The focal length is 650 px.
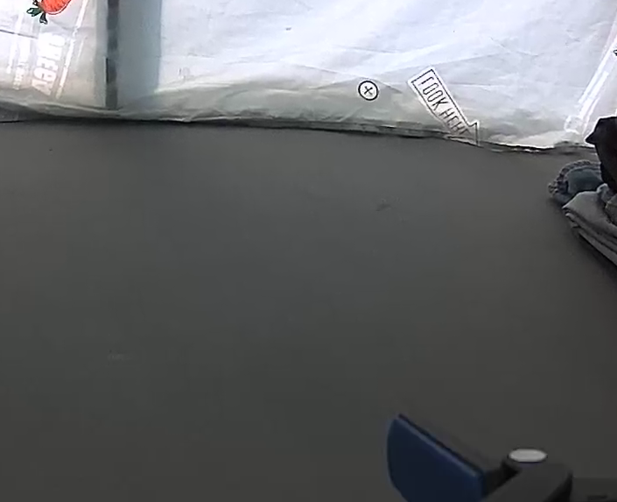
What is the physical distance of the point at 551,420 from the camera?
562 mm

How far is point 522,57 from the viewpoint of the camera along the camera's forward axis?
93.2 cm

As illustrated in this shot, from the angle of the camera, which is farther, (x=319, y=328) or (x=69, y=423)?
(x=319, y=328)

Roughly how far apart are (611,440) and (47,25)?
0.80 meters

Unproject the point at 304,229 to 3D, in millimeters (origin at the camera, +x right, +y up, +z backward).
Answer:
(-4, 23, -725)

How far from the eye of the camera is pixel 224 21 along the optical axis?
0.81 m

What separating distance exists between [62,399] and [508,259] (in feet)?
1.70

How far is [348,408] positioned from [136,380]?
17.7cm

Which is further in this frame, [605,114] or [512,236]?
[605,114]

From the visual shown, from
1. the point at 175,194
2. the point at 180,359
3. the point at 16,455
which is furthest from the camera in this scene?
the point at 175,194

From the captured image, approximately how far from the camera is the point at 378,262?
701mm

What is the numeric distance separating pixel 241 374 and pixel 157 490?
13.4 centimetres

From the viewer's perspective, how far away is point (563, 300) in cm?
71.2

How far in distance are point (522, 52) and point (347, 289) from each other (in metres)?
0.52

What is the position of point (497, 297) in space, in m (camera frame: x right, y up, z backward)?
(0.207, -0.049, -0.694)

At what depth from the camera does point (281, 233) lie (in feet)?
2.34

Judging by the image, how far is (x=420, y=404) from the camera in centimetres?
55.1

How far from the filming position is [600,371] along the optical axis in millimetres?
627

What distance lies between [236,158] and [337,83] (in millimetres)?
205

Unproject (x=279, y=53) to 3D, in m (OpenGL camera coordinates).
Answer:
(-0.034, 0.268, -0.864)

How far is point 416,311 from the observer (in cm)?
64.9

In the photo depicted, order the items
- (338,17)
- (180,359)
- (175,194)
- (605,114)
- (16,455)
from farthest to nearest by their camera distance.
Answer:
(605,114), (338,17), (175,194), (180,359), (16,455)

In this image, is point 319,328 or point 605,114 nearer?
point 319,328
